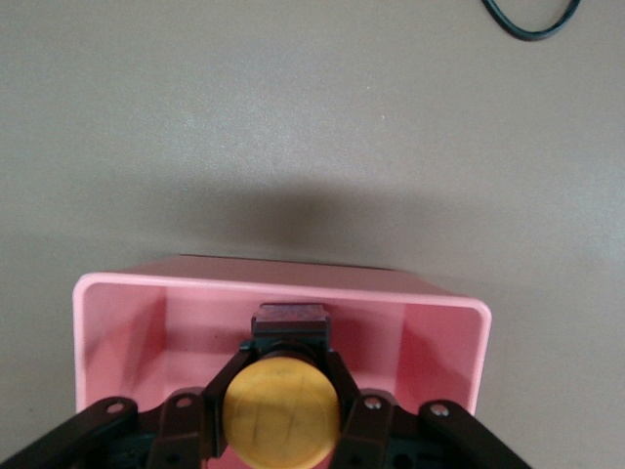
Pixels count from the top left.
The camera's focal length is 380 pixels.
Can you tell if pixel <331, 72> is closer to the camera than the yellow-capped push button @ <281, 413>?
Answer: No
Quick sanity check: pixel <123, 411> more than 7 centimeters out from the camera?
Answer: Yes
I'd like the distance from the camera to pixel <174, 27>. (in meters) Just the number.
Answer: 0.180
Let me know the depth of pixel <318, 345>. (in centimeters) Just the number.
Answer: 15.1
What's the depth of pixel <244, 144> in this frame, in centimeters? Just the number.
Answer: 19.0
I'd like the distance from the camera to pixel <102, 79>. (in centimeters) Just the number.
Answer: 18.1
